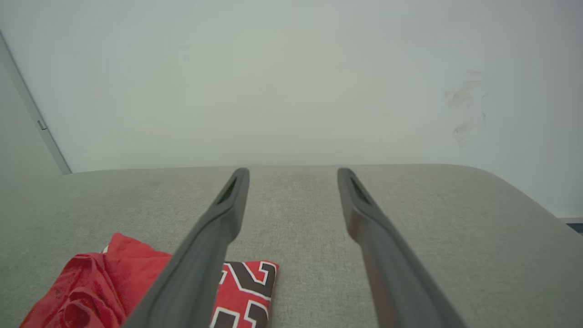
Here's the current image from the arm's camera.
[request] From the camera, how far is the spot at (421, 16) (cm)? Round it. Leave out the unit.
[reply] 51
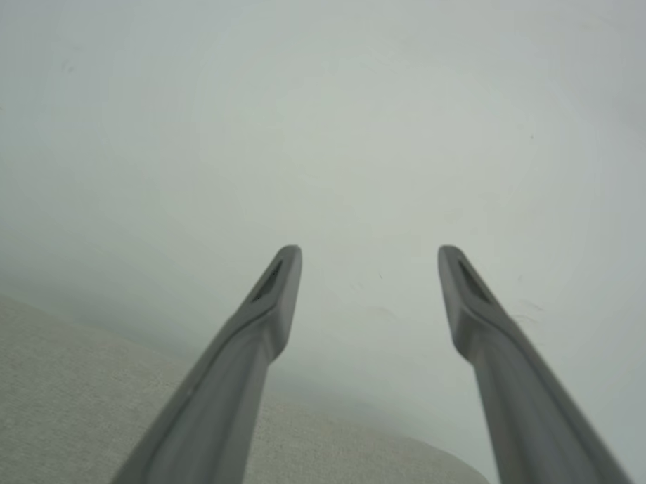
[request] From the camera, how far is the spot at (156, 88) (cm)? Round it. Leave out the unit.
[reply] 50
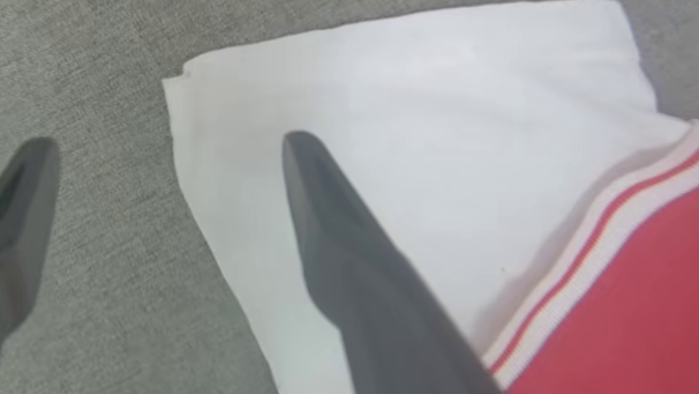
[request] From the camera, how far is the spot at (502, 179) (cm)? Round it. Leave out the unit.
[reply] 19
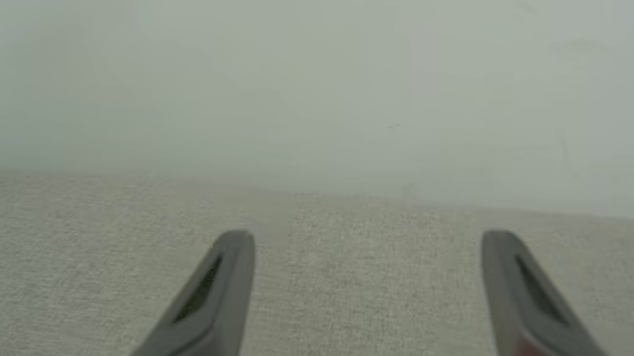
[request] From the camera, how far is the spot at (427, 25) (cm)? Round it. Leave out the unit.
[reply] 51
